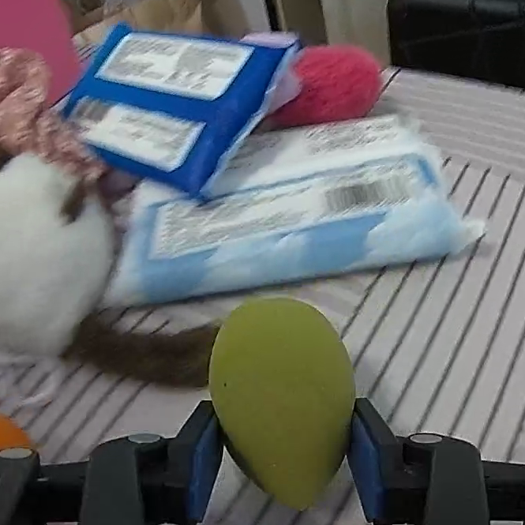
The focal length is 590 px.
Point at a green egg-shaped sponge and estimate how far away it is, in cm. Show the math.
Location: (281, 371)
Edge pixels: (265, 491), (295, 299)
Apparent span = √((295 - 265)² + (491 - 299)²) = 194 px
True span ≈ 4.6 cm
Depth = focal length × true span / apparent span = 590 × 4.6 / 194 = 14.0 cm
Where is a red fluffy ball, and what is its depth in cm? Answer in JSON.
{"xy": [338, 79], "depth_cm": 27.1}
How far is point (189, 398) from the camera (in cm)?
20.1
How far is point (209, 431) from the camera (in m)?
0.127
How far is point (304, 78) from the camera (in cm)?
26.9
